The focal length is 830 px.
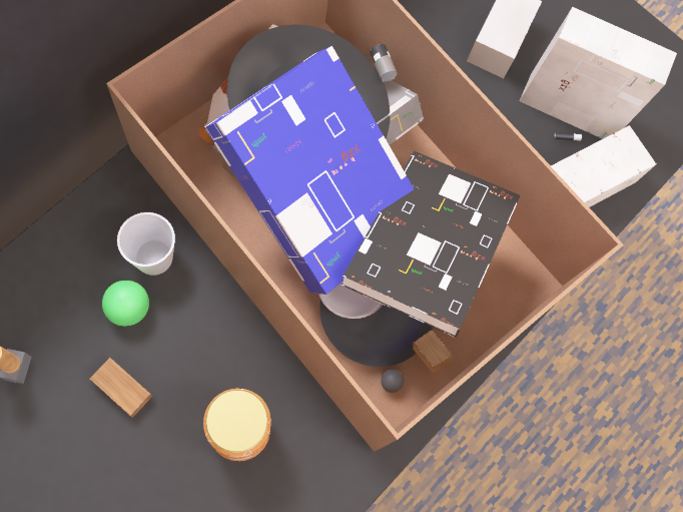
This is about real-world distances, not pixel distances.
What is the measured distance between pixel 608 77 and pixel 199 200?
63.7 centimetres

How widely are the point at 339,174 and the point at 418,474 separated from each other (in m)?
1.22

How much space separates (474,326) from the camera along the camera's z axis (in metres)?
1.28

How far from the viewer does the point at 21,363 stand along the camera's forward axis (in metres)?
1.17

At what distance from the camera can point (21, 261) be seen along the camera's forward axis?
4.108 feet

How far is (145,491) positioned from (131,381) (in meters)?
0.15

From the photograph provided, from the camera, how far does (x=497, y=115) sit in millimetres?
1152

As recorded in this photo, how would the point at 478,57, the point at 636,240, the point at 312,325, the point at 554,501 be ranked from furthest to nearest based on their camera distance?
the point at 636,240 → the point at 554,501 → the point at 478,57 → the point at 312,325

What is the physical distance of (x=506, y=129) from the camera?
1156 millimetres

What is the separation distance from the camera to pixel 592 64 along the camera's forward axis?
123.9 centimetres

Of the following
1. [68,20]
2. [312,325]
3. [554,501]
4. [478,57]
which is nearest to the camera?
[68,20]

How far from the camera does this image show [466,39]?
56.41 inches

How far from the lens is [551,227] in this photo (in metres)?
1.23

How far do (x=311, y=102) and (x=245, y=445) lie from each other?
0.45 metres

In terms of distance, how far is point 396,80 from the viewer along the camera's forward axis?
133.6 centimetres

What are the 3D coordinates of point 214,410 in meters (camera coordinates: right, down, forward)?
(-0.164, 0.200, 1.080)

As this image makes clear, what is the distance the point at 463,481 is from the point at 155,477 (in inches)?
44.51

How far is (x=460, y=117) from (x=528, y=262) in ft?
0.85

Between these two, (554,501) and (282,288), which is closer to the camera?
(282,288)

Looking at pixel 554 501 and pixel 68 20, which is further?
pixel 554 501

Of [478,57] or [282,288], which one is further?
[478,57]

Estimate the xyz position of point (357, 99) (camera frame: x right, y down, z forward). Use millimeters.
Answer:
(21, -209, 1115)

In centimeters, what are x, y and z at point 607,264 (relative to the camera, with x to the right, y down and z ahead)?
(74.0, 2.2, 232.8)
